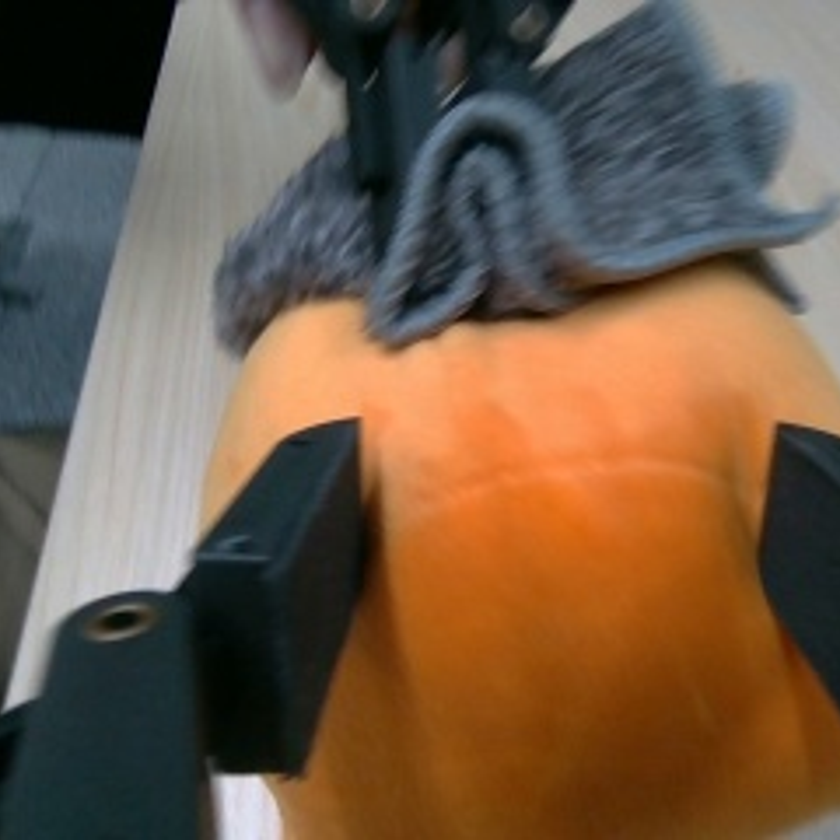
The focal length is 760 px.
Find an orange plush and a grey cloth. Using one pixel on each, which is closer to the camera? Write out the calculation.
Orange plush: pixel (579, 694), depth ≈ 10.2 cm
Grey cloth: pixel (586, 187), depth ≈ 13.1 cm
Compare the depths: 10.2 < 13.1
Closer to the camera: orange plush
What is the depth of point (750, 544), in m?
0.094
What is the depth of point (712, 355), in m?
0.101
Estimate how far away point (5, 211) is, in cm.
137.0
